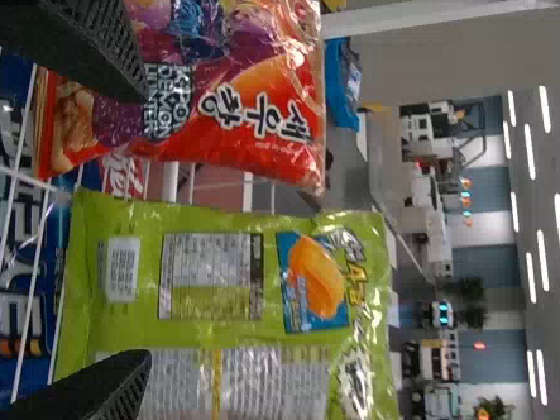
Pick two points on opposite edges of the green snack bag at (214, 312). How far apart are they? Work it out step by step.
True size ≈ 21.7 cm
Edges: (65, 300), (385, 326)
Apparent size = sqrt((385 - 65)^2 + (326 - 300)^2) = 321 px
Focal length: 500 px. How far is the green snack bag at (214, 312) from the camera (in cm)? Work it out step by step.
Depth = focal length * true size / apparent size = 500 * 21.7 / 321 = 33.8 cm
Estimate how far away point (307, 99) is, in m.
0.380
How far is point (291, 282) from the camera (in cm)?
33.4
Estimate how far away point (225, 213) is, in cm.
33.7
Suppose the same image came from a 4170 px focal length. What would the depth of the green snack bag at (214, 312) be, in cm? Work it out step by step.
Depth = focal length * true size / apparent size = 4170 * 21.7 / 321 = 281.9 cm
